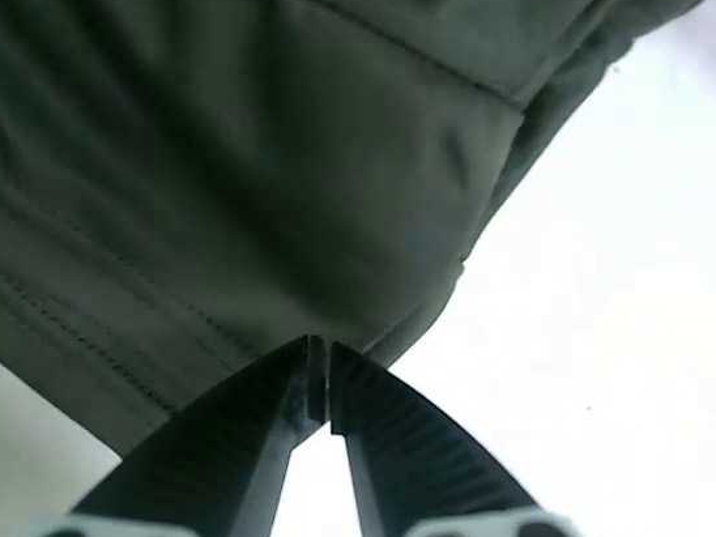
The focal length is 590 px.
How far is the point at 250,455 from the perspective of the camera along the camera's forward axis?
9.3cm

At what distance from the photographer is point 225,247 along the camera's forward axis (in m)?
0.13

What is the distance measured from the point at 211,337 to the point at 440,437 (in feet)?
0.21

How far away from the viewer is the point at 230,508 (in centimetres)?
8.1

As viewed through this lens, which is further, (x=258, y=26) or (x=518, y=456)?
(x=518, y=456)

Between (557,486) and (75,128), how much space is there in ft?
0.49

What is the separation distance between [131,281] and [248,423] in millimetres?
53

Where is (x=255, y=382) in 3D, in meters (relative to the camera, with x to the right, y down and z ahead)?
(-0.020, 0.022, 0.115)

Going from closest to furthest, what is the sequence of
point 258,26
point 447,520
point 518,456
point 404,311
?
point 447,520 < point 258,26 < point 404,311 < point 518,456

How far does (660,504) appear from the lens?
16.7 centimetres

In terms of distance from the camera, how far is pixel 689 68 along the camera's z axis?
0.13 metres

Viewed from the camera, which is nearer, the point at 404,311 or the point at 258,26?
the point at 258,26

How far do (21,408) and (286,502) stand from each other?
71mm

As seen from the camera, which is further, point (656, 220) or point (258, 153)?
point (656, 220)

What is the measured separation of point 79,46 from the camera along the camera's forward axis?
118 millimetres

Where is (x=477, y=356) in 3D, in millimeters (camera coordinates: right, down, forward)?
(30, 22, 150)

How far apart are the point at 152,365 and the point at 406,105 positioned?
0.279 feet

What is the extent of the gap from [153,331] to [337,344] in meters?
0.04

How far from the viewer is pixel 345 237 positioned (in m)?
0.12

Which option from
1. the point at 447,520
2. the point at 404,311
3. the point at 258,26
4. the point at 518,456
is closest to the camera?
the point at 447,520

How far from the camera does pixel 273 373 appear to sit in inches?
4.68

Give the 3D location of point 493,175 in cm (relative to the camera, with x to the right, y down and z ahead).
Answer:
(2.7, -1.9, 11.9)

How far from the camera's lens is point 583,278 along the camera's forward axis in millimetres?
146
